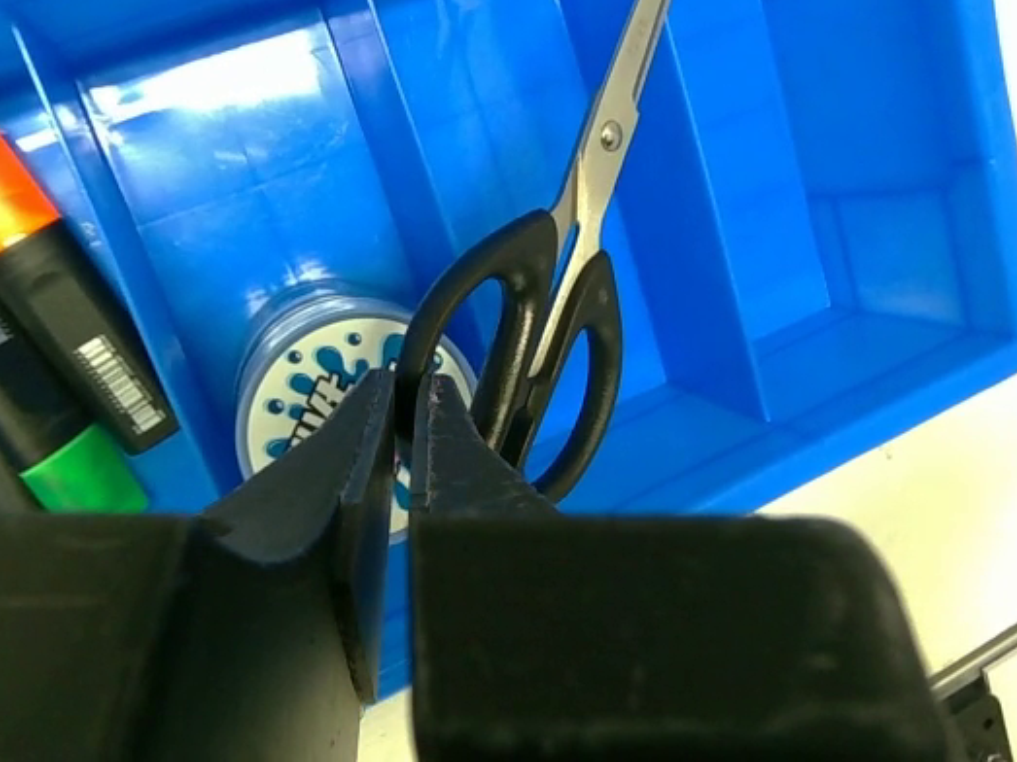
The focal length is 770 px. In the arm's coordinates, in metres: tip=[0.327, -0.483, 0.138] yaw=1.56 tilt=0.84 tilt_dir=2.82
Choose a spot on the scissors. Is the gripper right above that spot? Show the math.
Scissors: pixel (543, 319)
Going straight down, the gripper lands at: (360, 355)
Error right in the image: about 0.032 m
Error up in the image: about 0.011 m
Image right, in the arm's axes = (cos(yaw), sin(yaw)) = (cos(1.56), sin(1.56)) = (0.011, 1.000)
Image up, in the arm's axes = (-sin(yaw), cos(yaw)) = (-1.000, 0.011)
Move = error right * image right + error up * image up = 0.032 * (0.011, 1.000) + 0.011 * (-1.000, 0.011) = (-0.011, 0.032) m
New position = tip + move = (0.327, -0.483) + (-0.011, 0.032) = (0.316, -0.451) m
Distance to move = sqrt((-0.011)^2 + 0.032^2) = 0.034 m
Lined up (within 0.02 m)? 0.034 >= 0.02, so no
